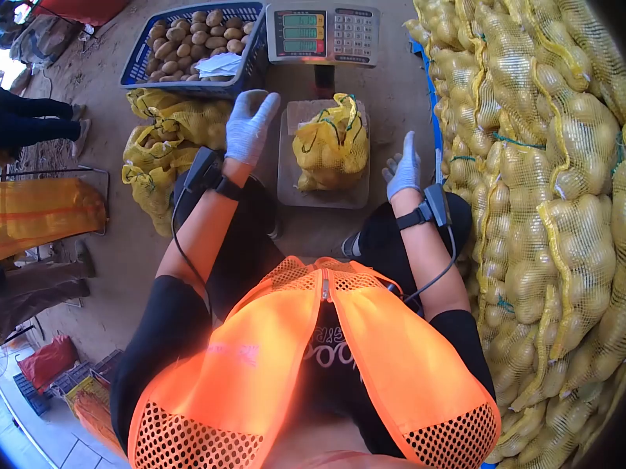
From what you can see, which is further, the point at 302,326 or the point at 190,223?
the point at 190,223

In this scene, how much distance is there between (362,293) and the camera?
298 mm

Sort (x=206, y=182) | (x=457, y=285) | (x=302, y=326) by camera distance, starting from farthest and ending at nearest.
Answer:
(x=457, y=285) → (x=206, y=182) → (x=302, y=326)

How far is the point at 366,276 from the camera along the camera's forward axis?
33.6 centimetres

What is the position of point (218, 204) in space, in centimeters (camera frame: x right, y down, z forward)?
(-14.0, -4.4, 33.9)

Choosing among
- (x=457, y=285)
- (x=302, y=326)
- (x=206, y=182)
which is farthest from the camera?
(x=457, y=285)

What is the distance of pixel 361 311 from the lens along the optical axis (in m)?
0.265

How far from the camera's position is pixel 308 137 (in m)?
0.419

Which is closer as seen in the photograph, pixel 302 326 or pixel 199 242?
pixel 302 326

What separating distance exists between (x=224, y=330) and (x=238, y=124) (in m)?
0.286

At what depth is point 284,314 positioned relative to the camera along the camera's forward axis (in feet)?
0.842

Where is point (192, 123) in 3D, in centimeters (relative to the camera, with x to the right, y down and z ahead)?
(-36.6, -34.1, 61.3)

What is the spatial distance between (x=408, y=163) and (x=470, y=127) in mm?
245

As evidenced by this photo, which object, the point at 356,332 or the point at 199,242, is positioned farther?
the point at 199,242

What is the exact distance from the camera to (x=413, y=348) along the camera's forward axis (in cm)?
22.3

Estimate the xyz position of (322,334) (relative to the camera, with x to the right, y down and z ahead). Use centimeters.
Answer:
(1.2, 11.8, 26.6)

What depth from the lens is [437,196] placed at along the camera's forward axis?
1.149 ft

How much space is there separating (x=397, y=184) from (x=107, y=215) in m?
1.306

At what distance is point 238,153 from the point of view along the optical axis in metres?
0.329

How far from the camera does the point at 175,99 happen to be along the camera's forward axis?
0.636m

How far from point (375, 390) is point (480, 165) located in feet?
1.774

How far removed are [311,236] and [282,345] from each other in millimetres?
745

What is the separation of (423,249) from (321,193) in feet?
1.475
